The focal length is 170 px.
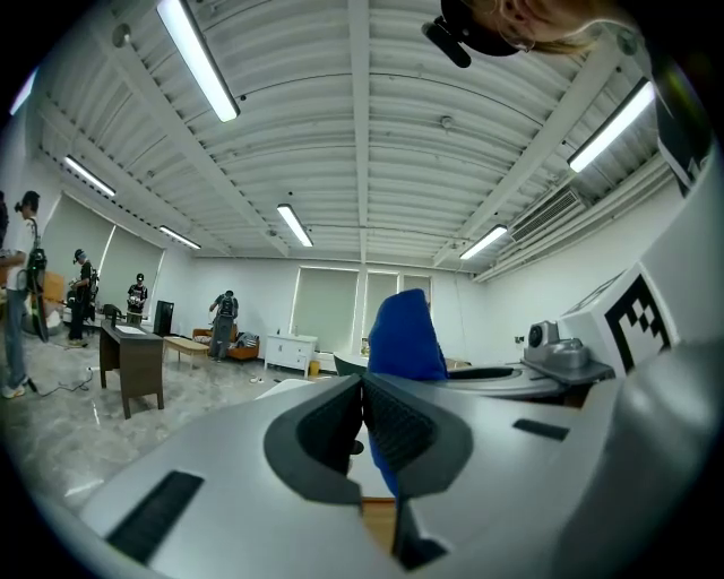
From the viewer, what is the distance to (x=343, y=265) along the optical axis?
4.225 m

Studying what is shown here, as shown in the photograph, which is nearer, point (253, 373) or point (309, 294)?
point (253, 373)

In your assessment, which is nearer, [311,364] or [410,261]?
[311,364]

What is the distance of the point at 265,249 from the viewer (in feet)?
13.079

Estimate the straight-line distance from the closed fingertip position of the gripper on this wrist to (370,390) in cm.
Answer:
1.6

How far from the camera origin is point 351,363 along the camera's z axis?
233.5 centimetres

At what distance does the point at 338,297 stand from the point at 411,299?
13.134 feet

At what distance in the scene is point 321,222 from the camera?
9.344ft

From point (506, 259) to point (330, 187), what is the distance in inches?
139.22

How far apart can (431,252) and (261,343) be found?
4.451 metres

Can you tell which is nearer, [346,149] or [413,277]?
[346,149]

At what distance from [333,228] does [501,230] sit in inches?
108.29

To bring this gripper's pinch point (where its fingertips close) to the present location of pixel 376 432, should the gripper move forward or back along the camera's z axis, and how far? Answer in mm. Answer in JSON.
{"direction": "back", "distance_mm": 25}

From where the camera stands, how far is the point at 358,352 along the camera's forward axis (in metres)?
3.823

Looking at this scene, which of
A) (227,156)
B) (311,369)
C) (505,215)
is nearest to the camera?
(227,156)

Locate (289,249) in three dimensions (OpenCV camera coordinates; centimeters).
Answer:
(-174.7, -100.7, 392.6)

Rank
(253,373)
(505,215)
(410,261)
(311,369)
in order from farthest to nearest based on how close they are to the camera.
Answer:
(410,261)
(311,369)
(253,373)
(505,215)

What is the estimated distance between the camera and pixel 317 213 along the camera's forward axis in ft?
8.524

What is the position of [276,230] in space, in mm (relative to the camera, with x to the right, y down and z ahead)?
(-1690, -1217, 3130)

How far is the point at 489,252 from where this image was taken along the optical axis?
3.137 metres

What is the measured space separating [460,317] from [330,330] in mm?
3147

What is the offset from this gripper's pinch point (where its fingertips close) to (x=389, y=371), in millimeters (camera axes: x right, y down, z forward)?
(12, 3, 2)

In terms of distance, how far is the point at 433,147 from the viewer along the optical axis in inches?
53.72

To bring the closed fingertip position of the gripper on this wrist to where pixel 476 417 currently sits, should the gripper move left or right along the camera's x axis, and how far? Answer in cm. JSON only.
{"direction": "right", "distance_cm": 3.3}

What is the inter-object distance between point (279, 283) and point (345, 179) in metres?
3.007

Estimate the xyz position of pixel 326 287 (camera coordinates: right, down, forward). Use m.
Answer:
(-0.844, -0.069, 4.128)

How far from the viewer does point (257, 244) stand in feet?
12.442
